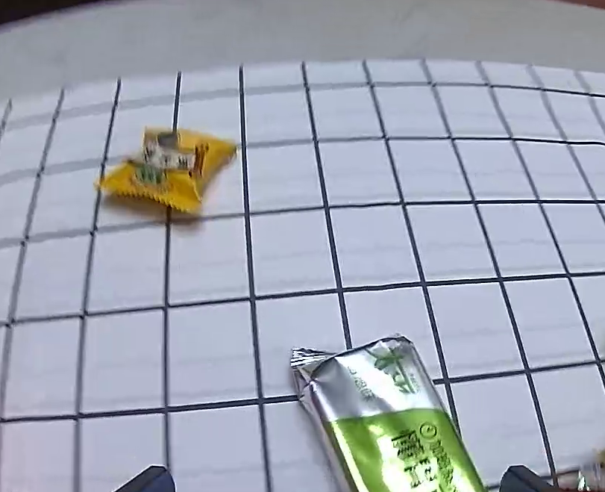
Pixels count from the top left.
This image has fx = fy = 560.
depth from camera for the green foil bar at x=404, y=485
0.174 meters

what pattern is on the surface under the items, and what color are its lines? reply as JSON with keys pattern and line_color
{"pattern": "grid", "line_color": "black"}

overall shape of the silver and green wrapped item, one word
rectangular

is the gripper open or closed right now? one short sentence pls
The gripper is open.

